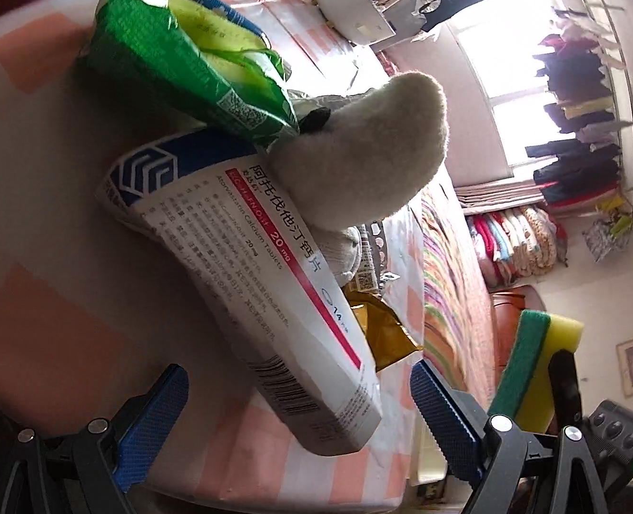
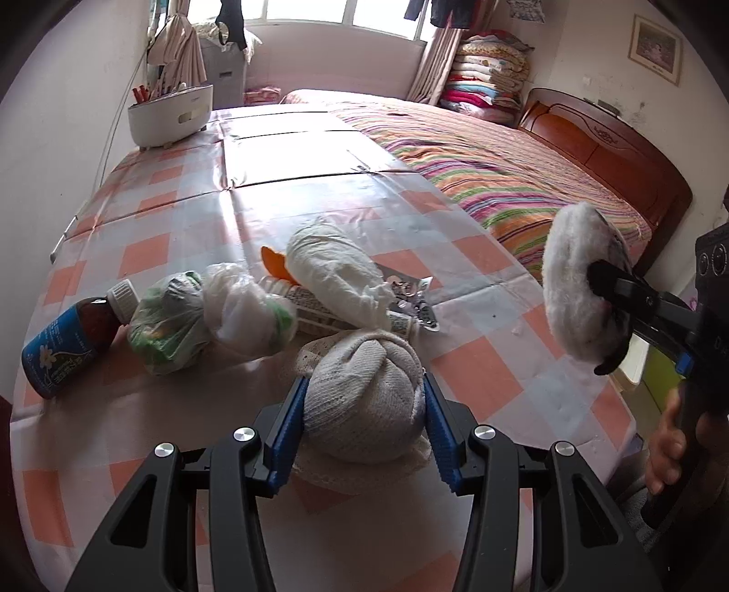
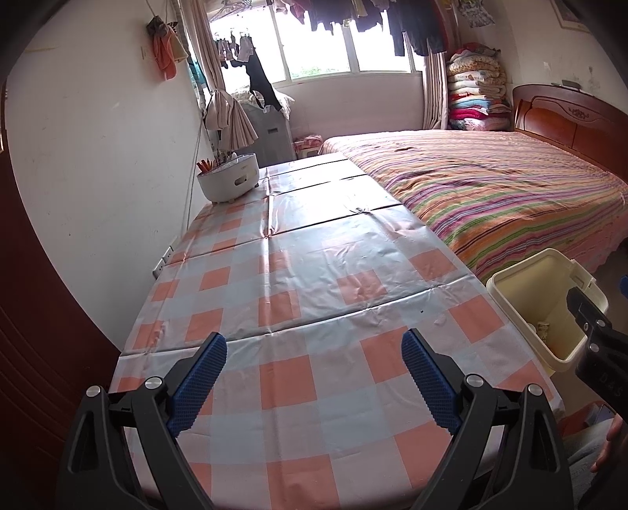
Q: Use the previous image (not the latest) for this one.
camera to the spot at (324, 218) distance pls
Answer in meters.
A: 0.28
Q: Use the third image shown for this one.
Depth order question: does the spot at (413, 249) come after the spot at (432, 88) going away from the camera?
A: no
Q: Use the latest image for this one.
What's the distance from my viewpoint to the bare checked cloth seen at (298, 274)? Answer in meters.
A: 0.37
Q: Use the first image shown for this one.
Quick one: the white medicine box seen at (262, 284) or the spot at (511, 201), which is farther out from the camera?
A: spot at (511, 201)
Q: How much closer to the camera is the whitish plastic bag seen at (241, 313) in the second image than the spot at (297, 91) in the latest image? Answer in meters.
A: 2.02
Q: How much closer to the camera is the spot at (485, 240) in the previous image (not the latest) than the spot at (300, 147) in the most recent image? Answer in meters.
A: 1.93
